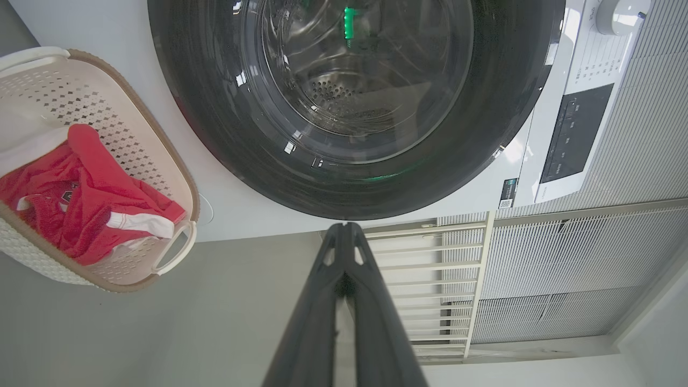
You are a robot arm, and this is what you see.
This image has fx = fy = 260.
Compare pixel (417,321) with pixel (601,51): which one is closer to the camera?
pixel (601,51)
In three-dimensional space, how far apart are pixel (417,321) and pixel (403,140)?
221.9cm
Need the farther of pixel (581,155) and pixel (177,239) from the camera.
pixel (177,239)
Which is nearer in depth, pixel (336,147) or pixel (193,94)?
pixel (193,94)
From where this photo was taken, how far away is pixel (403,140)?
43.9cm
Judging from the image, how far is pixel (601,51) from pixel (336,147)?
39.3cm
